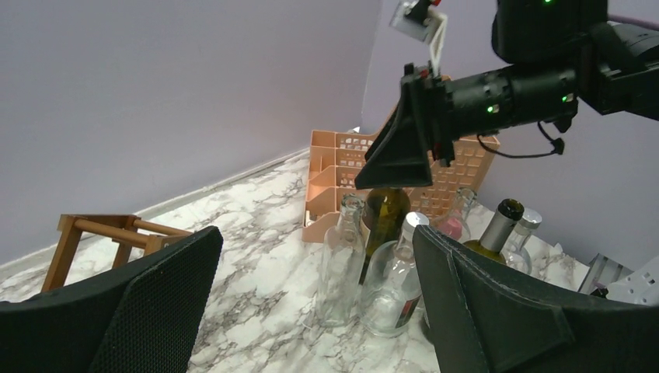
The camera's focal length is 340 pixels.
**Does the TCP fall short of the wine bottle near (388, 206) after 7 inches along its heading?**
Yep

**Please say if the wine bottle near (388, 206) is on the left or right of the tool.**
right

